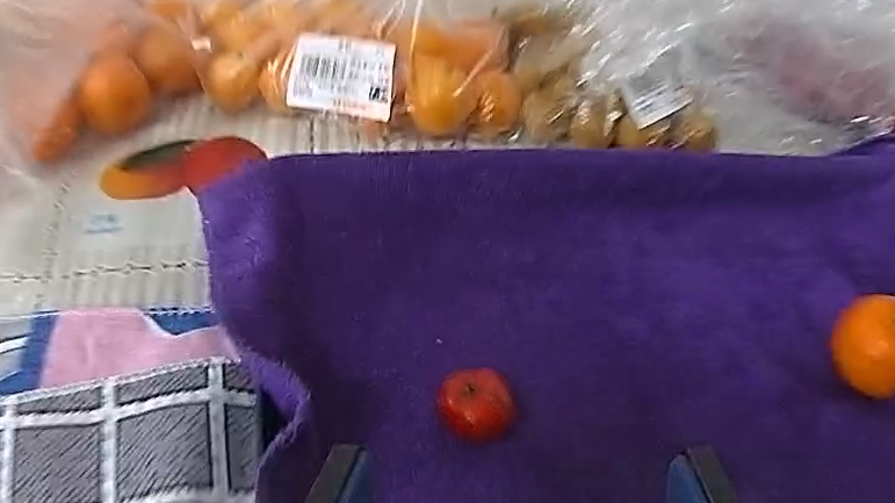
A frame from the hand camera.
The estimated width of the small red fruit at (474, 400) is 2.3 cm.
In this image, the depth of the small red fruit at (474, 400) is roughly 22.8 cm.
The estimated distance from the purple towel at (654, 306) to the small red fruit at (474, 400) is 10.1 cm.
